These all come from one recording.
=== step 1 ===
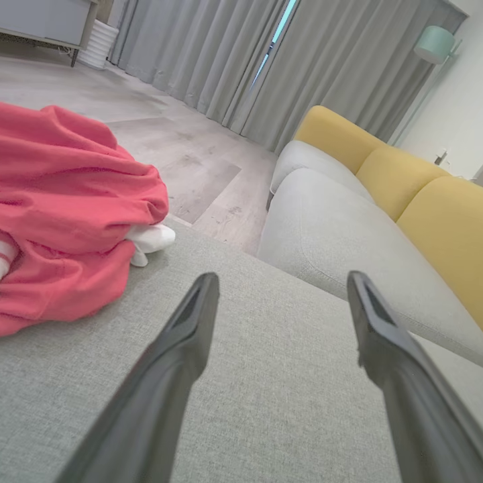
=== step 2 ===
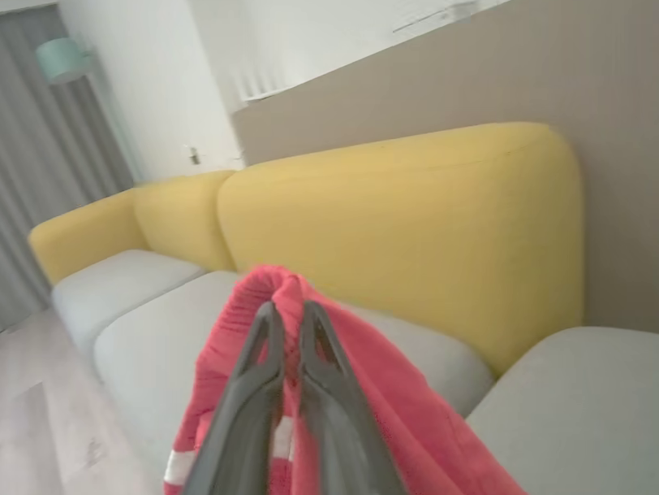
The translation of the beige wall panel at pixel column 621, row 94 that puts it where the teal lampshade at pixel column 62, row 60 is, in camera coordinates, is 2041 millimetres left, 1085 millimetres up and 1812 millimetres forward.
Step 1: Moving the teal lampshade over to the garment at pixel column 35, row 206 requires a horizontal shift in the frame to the left.
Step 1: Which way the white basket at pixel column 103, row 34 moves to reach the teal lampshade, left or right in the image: right.
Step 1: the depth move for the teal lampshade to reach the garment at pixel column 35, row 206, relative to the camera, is closer
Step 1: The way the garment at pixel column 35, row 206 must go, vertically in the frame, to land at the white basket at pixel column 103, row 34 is up.
